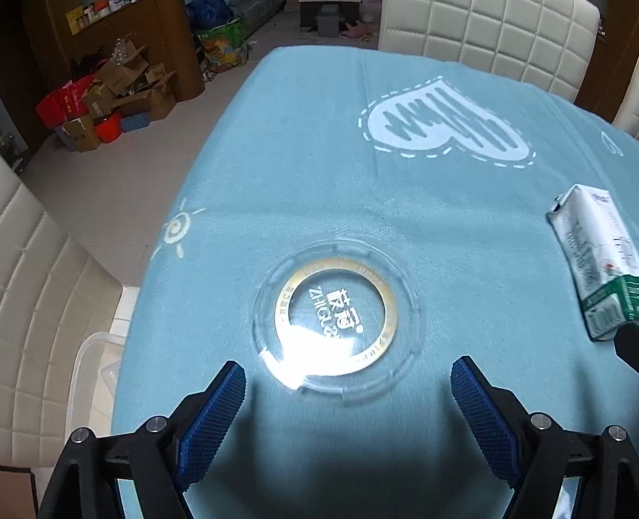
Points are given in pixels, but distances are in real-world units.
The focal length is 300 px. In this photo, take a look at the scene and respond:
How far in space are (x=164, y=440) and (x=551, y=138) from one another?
379 mm

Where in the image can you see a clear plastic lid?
(336, 323)

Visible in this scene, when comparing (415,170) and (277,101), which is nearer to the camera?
(415,170)

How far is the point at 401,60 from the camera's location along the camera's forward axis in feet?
0.992

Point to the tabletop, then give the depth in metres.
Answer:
(299,169), 0.198 metres

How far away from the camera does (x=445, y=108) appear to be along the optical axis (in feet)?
0.792

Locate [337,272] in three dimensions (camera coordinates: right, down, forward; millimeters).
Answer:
(9, 7, 156)

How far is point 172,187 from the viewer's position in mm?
1273

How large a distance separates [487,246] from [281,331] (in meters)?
0.130

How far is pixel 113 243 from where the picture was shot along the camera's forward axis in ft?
3.741

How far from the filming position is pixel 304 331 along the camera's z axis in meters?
0.141

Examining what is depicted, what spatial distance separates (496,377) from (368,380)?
0.220 feet

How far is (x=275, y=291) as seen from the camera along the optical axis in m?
0.153

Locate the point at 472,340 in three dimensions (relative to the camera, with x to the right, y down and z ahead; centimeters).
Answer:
(7.7, 4.1, 13.4)

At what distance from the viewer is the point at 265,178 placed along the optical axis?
0.641 feet

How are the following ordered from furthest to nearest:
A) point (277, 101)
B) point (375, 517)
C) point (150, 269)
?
point (277, 101)
point (150, 269)
point (375, 517)

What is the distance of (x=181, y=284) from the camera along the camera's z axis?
15.9 cm

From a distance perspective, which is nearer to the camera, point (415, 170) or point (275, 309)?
point (275, 309)

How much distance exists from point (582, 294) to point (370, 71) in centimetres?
29.3
